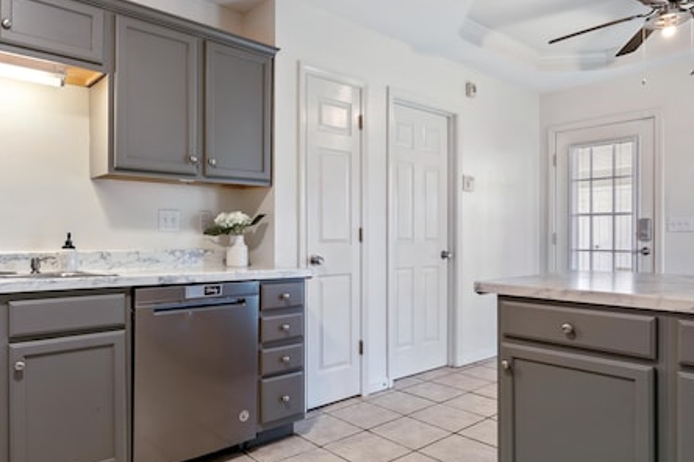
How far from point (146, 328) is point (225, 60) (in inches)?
59.0

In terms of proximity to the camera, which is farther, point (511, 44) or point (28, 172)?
point (511, 44)

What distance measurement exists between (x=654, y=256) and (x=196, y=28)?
407 centimetres

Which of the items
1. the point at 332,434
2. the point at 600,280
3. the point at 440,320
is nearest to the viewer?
the point at 600,280

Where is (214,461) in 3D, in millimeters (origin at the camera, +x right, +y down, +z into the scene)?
(-636, 1102, 2347)

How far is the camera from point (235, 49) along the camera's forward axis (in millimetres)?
2713

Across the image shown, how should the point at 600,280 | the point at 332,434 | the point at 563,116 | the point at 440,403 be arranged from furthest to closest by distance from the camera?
the point at 563,116, the point at 440,403, the point at 332,434, the point at 600,280

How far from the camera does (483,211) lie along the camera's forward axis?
14.5ft

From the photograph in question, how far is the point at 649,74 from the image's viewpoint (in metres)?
4.45

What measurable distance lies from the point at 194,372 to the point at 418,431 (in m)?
1.31

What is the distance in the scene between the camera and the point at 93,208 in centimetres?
249

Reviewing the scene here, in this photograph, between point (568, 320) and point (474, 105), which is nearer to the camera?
point (568, 320)

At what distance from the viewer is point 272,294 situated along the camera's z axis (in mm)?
2501

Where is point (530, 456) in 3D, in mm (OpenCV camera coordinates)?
(662, 821, 1862)

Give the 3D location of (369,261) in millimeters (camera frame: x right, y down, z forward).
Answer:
(145, 206, 3390)

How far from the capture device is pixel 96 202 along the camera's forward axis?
2.50 m

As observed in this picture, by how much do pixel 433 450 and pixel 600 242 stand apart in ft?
10.1

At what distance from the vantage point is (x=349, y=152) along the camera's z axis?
328cm

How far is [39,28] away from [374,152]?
6.80 ft

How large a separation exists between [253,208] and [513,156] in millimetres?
2838

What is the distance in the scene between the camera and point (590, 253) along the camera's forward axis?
4.84 meters

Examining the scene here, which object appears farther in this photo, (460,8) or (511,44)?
(511,44)

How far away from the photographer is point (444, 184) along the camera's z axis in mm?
4116
